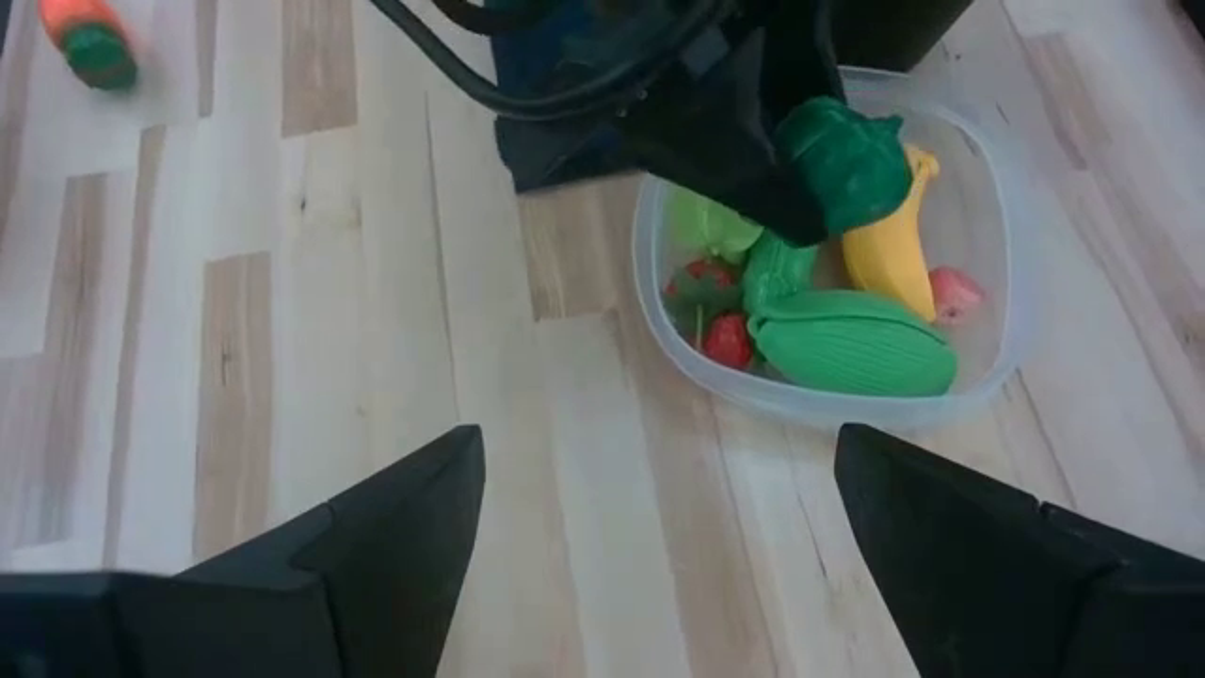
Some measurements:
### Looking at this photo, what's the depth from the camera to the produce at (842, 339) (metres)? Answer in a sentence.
The distance between the lens and the produce at (842, 339) is 0.248 metres.

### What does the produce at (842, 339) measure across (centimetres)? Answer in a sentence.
The span of the produce at (842, 339) from edge to edge is 4.2 centimetres.

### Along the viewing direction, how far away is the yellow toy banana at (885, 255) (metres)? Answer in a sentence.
The z-distance from the camera to the yellow toy banana at (885, 255) is 0.282 metres.

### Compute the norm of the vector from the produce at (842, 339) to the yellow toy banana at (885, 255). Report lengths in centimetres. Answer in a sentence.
From the produce at (842, 339) to the yellow toy banana at (885, 255) it is 6.2 centimetres.

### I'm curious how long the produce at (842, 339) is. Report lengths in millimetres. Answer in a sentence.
Measured along its longest side, the produce at (842, 339) is about 87 millimetres.

